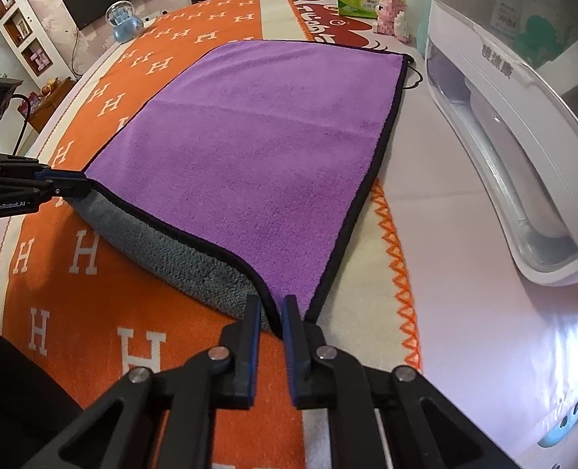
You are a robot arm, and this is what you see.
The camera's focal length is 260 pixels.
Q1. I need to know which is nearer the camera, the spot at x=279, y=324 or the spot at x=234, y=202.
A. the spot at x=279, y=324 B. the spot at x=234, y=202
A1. A. the spot at x=279, y=324

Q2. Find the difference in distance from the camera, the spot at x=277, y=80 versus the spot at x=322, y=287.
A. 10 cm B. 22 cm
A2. A. 10 cm

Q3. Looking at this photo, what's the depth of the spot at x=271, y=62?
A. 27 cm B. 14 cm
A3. A. 27 cm

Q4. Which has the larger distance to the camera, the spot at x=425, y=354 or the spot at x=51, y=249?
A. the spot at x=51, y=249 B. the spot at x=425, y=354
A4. A. the spot at x=51, y=249

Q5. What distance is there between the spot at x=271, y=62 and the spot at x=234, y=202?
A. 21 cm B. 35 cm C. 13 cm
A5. A. 21 cm

